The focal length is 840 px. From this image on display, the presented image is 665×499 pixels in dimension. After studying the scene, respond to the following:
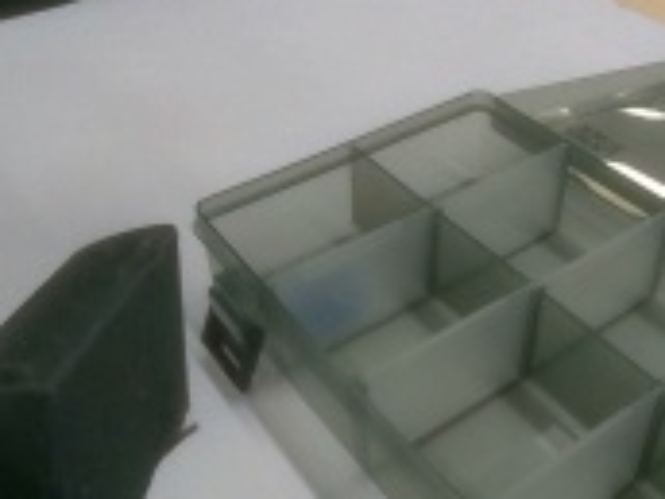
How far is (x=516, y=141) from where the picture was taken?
33.1 cm

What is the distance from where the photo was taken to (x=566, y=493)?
0.212m

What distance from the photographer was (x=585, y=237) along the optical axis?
1.038 feet

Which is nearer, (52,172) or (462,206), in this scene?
(462,206)

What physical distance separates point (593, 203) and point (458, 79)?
14.3cm

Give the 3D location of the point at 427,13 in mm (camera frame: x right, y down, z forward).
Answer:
(56, -138, 486)

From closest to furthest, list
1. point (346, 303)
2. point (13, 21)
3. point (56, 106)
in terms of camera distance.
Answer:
point (346, 303)
point (56, 106)
point (13, 21)

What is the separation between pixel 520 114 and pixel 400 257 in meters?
0.084

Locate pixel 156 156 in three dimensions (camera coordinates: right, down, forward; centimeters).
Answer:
(-7.8, -4.2, 38.3)

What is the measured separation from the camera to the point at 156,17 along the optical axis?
49.2cm

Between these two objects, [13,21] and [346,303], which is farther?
[13,21]

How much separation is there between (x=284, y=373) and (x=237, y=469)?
1.36 inches

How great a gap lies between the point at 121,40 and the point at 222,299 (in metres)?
0.256

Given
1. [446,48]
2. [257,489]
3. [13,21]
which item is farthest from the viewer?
[13,21]

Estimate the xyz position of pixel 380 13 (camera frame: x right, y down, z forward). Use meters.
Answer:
(0.029, -0.138, 0.487)

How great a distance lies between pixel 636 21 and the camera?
0.468 metres

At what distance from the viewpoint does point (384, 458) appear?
221 mm

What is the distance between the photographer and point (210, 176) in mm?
371

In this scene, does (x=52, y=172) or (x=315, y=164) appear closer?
(x=315, y=164)

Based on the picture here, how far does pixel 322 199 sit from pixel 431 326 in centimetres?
6.3

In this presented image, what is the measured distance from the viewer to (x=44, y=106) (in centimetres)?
41.8

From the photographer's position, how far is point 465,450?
252 millimetres

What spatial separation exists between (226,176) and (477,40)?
0.576ft
